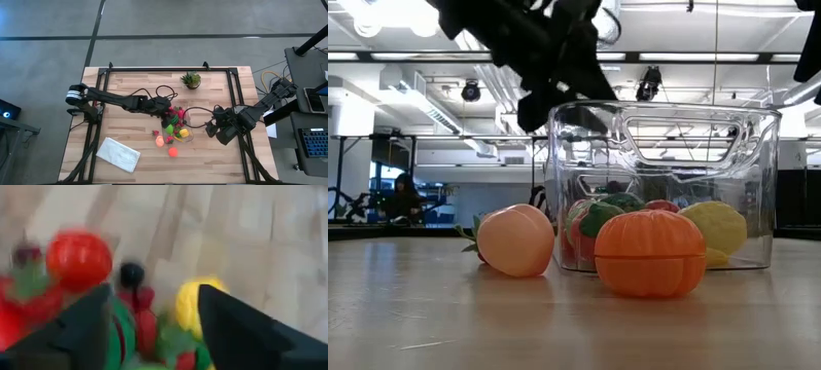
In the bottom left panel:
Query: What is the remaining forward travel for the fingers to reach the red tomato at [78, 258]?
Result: 0.096 meters.
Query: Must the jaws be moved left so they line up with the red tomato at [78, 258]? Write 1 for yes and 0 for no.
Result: 1
